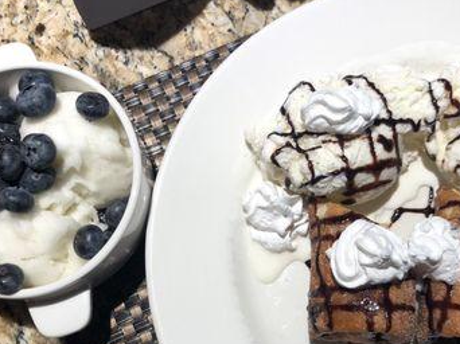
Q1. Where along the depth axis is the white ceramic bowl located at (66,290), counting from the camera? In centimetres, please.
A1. 53.1 centimetres

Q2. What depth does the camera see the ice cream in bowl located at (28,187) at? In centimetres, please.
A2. 51.4 centimetres

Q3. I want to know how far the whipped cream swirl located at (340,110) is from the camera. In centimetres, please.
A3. 53.5 centimetres

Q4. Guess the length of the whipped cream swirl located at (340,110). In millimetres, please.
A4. 38 millimetres

